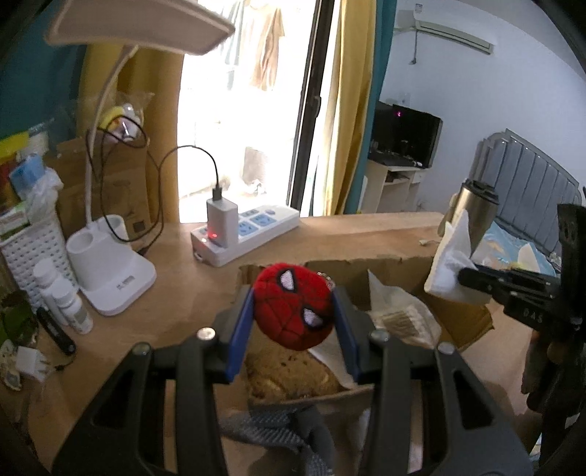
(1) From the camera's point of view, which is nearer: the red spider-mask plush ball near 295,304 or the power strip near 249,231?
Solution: Should be the red spider-mask plush ball.
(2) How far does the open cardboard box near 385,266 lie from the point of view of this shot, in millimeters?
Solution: About 241mm.
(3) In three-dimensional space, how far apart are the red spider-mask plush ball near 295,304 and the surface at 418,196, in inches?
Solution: The distance is about 86.7in.
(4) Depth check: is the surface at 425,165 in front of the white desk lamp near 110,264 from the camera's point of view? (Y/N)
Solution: N.
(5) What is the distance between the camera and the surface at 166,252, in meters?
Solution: 0.303m, roughly.
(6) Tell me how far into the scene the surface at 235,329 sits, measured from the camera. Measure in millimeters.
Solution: Looks like 80mm.
